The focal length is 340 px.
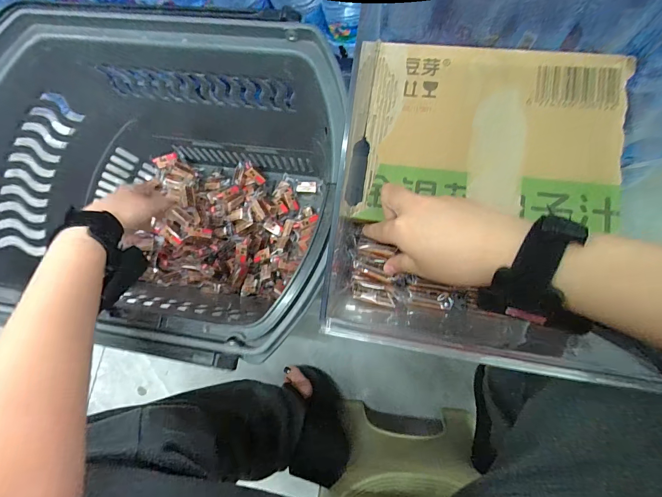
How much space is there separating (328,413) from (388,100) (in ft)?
1.588

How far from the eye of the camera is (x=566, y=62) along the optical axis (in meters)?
0.307

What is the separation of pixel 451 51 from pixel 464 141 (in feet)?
0.302

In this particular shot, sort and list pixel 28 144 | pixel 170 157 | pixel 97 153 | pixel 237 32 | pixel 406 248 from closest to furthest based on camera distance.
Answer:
pixel 406 248 → pixel 237 32 → pixel 28 144 → pixel 97 153 → pixel 170 157

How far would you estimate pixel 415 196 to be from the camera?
0.852 ft

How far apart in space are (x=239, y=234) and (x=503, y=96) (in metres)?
0.482

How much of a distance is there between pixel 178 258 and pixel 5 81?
0.333 metres

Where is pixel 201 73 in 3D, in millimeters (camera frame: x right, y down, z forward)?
(-175, -236, 459)

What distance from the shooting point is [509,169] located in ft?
0.995

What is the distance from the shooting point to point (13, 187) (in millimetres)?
469

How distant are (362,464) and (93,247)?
439 millimetres

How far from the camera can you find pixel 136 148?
0.711 metres

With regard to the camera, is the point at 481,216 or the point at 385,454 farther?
the point at 385,454

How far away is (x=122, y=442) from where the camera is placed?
0.309 meters

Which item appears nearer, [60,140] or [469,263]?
[469,263]

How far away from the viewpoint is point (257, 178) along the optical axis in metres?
0.682

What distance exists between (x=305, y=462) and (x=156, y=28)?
0.598 meters

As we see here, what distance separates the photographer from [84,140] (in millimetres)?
548

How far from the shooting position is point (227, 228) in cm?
62.5

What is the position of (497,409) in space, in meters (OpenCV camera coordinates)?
(0.225, 0.217, 0.458)

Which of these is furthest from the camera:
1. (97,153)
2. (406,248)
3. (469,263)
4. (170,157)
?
(170,157)

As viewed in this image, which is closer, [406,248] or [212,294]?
[406,248]

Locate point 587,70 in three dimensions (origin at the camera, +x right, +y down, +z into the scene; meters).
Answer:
(0.230, -0.160, 0.304)
